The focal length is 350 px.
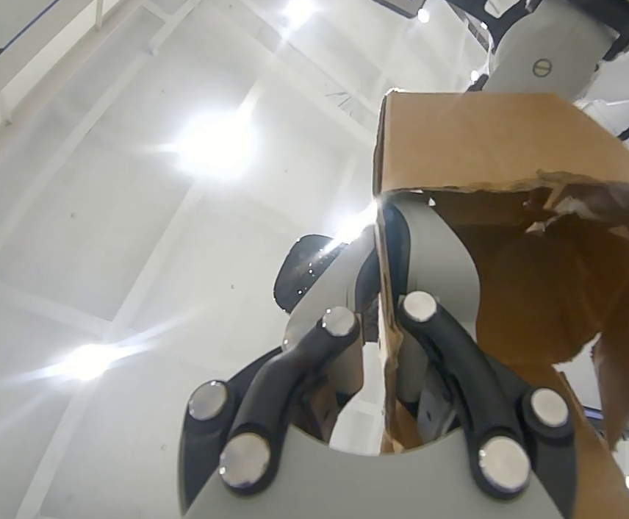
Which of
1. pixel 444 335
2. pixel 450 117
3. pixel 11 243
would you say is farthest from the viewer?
pixel 11 243

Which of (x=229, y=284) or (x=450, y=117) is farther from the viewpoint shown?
(x=229, y=284)

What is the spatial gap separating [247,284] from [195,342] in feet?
2.501

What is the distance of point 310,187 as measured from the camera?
412.2 cm

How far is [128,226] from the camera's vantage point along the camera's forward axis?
11.840 ft

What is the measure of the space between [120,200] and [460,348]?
4.016 metres

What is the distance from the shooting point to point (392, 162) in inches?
3.99

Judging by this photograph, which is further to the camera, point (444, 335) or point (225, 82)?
point (225, 82)

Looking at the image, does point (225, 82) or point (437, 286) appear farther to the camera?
point (225, 82)

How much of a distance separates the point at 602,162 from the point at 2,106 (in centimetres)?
410.4

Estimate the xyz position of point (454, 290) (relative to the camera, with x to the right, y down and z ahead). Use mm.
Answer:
(36, 8, 87)

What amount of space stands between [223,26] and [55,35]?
5.297 feet

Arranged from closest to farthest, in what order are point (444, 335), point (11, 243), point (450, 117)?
point (444, 335)
point (450, 117)
point (11, 243)

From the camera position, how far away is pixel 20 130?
10.416 feet

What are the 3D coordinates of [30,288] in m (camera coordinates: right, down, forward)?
(-2.505, 0.257, 3.391)

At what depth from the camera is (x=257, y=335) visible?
4.003m

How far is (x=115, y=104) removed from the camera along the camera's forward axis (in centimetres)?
352.8

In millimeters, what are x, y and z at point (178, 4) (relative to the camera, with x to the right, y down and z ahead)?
(-1470, -2740, 3686)

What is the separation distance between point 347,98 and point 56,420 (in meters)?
4.511

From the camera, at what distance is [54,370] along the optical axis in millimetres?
3520

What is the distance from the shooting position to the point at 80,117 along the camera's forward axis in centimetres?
344.7

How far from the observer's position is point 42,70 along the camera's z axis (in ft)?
10.125

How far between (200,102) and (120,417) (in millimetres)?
3229
